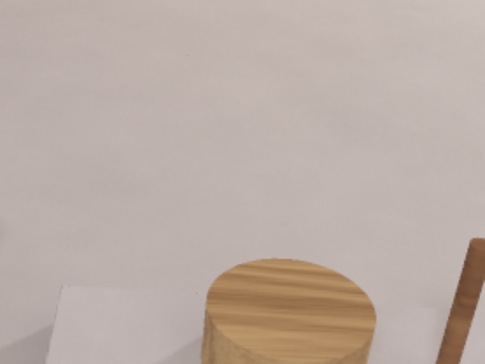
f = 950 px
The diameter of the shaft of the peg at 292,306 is 5 cm.
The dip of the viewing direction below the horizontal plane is 29 degrees.
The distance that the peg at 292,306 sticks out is 2 cm.
